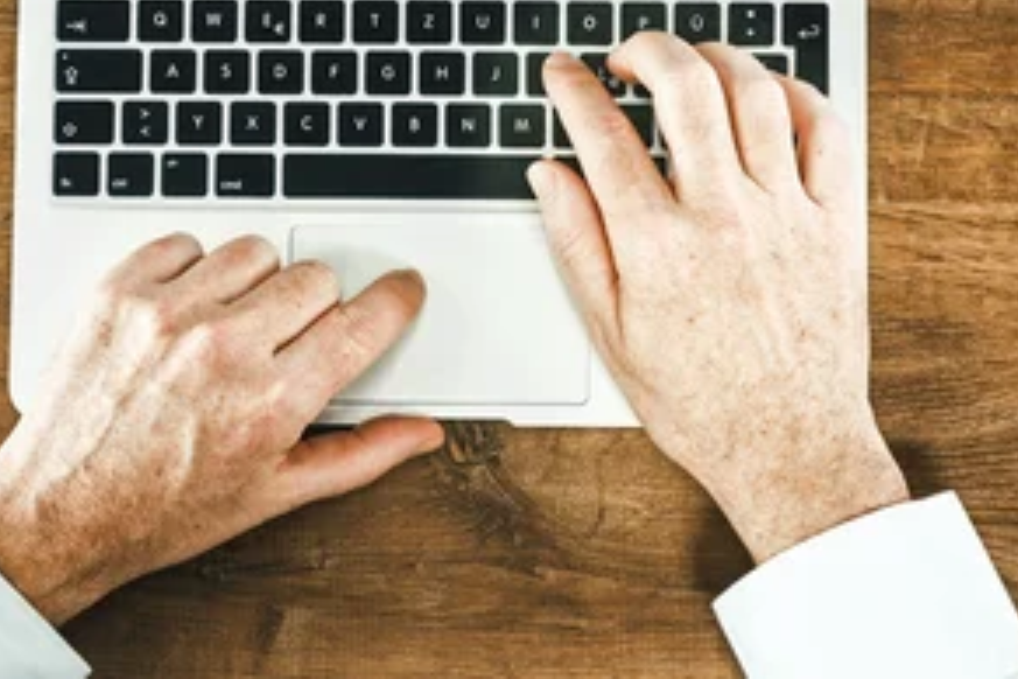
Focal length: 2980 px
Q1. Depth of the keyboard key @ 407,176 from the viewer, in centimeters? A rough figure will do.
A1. 104 cm.

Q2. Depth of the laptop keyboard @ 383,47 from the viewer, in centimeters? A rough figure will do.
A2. 105 cm.

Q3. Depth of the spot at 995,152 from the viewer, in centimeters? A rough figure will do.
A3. 107 cm.

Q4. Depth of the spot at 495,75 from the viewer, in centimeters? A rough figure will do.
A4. 104 cm.

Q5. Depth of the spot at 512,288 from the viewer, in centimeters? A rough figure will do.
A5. 104 cm.

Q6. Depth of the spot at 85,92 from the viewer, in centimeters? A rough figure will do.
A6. 105 cm.

